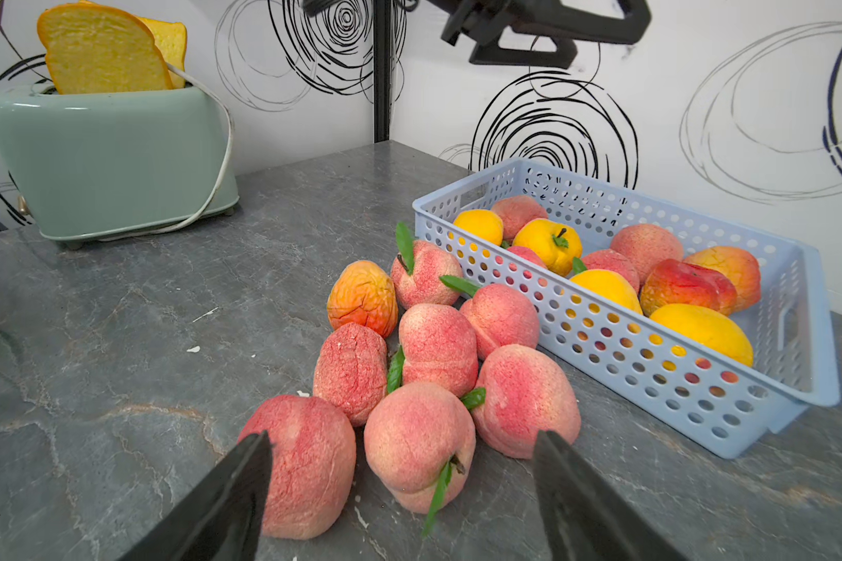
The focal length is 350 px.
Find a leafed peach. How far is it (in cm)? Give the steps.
Position in the image: (416, 440)
Opposite edges: (381, 479), (466, 409)
Size in the image = sqrt((466 - 381)^2 + (479 - 409)^2) = 110 px
Real size: about 6.3 cm
Depth = focal length * real size / size in the image = 350 * 6.3 / 110 = 20.0 cm
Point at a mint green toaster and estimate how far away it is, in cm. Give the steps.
Position in the image: (110, 157)
Opposite edges: (96, 94), (97, 239)
Size in the image = sqrt((97 - 96)^2 + (239 - 94)^2) = 145 px
Real size: about 16.0 cm
Depth = focal length * real size / size in the image = 350 * 16.0 / 145 = 38.6 cm
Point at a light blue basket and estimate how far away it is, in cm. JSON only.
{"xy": [795, 371], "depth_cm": 24.5}
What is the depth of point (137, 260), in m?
0.424
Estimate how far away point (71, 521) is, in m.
0.210
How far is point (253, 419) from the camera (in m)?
0.204
